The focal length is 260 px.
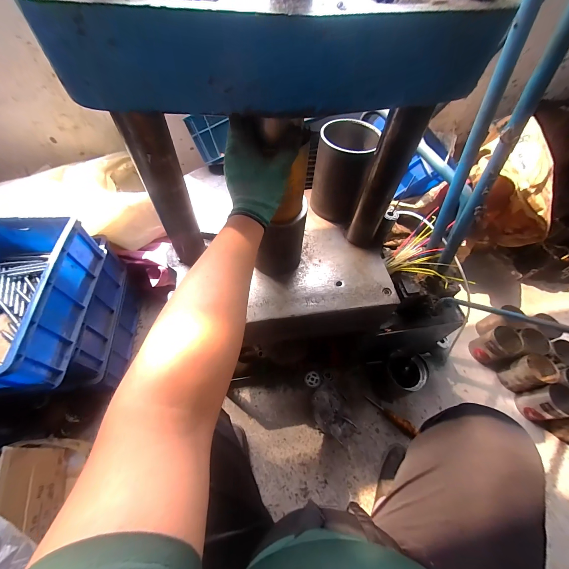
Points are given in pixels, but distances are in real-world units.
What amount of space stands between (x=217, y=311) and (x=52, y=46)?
30.3 cm

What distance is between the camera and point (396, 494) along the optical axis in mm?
425

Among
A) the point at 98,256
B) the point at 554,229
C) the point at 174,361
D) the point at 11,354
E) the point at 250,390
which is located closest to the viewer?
the point at 174,361

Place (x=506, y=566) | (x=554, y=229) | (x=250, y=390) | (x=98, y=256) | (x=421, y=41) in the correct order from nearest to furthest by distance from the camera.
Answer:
(x=421, y=41), (x=506, y=566), (x=98, y=256), (x=250, y=390), (x=554, y=229)

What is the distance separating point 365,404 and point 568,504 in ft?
1.899

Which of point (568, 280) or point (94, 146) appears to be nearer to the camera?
point (94, 146)

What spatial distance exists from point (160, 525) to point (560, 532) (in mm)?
1068

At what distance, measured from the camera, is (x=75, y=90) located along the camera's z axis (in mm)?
288

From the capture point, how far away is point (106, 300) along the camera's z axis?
77.9 centimetres

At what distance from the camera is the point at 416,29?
272 millimetres

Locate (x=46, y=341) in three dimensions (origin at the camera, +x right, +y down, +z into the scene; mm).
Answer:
(-501, 119, 551)

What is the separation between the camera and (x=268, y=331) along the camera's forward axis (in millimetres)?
858

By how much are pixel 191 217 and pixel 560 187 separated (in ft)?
4.472

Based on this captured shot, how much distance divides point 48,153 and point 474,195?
1.249 m

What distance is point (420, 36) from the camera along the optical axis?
0.276 meters

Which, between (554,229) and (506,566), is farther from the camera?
(554,229)

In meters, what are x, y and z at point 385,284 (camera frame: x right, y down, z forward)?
(0.220, 0.000, 0.571)

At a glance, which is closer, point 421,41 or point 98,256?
point 421,41

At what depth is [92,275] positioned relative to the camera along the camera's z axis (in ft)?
2.307

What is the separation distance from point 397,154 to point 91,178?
0.887 m

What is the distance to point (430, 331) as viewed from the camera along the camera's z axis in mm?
900

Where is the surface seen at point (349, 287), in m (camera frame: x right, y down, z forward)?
(0.140, 0.006, 0.564)

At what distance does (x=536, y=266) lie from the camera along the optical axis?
1104 millimetres
